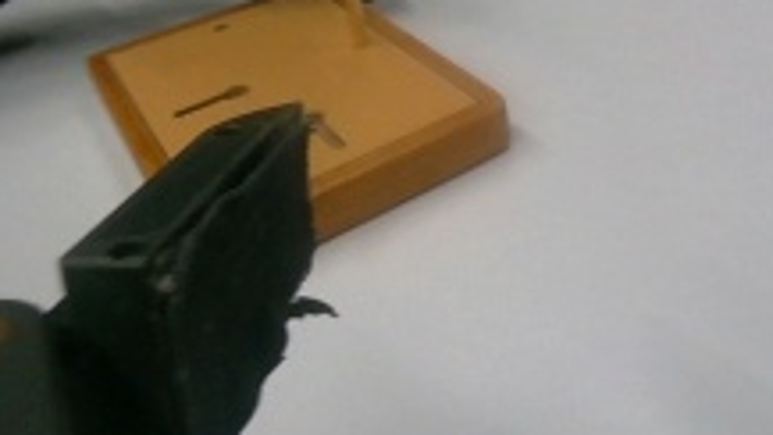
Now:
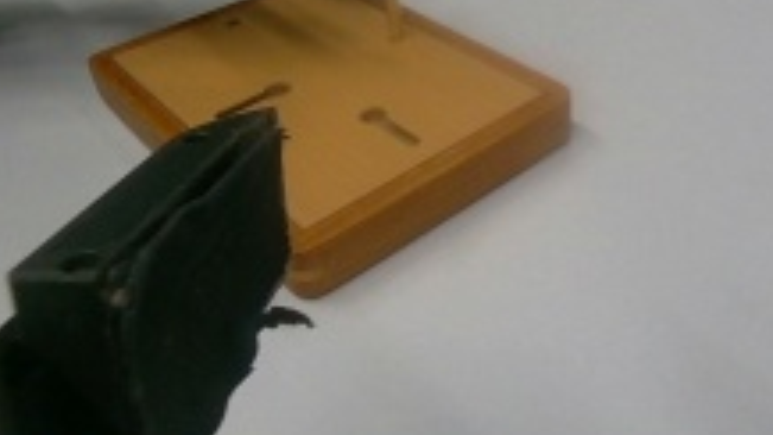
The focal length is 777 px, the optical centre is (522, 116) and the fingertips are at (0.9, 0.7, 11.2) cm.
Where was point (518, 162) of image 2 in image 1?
[447, 169]
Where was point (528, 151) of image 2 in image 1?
[460, 158]
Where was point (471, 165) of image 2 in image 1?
[391, 170]
